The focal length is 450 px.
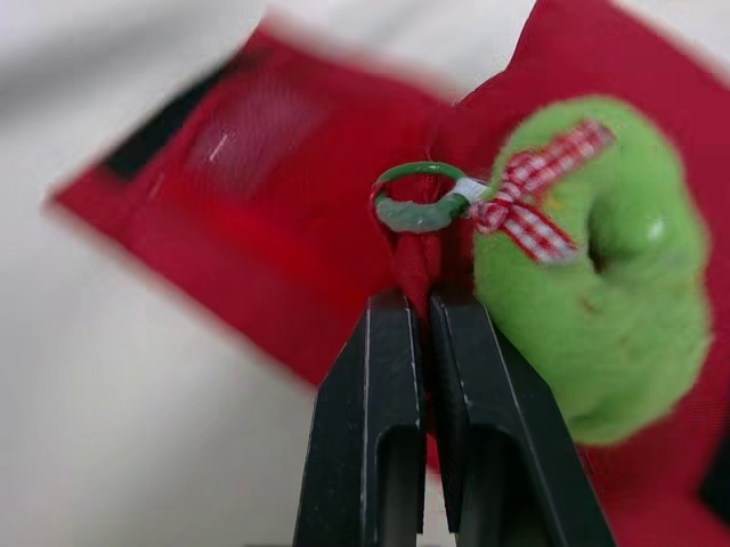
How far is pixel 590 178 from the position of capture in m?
0.084

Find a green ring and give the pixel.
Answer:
(416, 212)

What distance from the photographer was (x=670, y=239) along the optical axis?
8.4cm

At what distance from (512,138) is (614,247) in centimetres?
2.9

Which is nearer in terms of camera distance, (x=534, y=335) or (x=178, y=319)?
(x=534, y=335)

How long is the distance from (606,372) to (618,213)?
0.099ft

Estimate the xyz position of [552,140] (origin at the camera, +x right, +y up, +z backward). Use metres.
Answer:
(0.036, 0.025, -0.086)

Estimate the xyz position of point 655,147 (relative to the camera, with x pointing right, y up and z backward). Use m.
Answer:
(0.059, 0.026, -0.090)

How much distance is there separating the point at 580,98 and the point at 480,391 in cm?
8.3

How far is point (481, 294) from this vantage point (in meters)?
0.080

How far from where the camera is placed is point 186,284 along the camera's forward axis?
185 millimetres

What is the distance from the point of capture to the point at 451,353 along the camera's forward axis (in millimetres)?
67

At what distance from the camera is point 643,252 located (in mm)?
83

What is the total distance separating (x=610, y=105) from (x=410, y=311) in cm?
6.3

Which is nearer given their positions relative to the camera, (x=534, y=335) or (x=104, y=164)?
(x=534, y=335)

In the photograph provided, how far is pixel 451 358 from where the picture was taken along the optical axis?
0.217 feet

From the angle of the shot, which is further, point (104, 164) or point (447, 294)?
point (104, 164)

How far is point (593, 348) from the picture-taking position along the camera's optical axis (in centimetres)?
7.6
